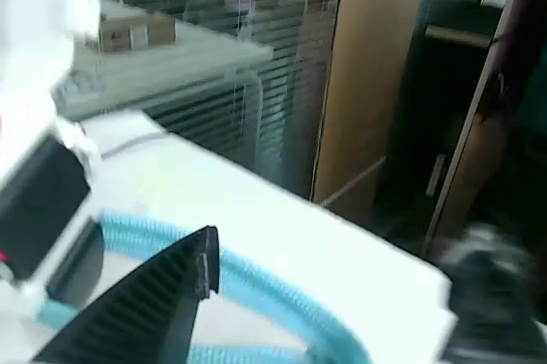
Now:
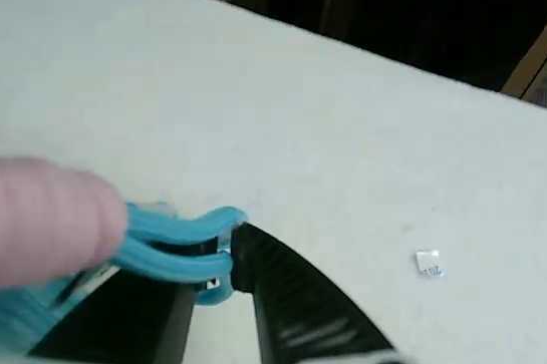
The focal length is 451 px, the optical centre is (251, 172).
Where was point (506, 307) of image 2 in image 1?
out of view
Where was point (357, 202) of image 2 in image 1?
out of view
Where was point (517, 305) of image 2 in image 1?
out of view
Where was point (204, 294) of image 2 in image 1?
on the gripper
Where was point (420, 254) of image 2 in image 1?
out of view
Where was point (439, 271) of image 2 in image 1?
out of view
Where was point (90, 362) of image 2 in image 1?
on the gripper
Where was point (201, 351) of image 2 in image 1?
out of view
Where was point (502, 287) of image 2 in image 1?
out of view
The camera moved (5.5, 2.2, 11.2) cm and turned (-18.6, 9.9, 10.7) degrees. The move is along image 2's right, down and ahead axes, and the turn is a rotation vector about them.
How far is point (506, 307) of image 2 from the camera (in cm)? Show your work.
In image 1: out of view, so can't triangulate
Depth ≈ 22.5 cm
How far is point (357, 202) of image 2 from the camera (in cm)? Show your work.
In image 1: out of view, so can't triangulate
Depth ≈ 26.1 cm
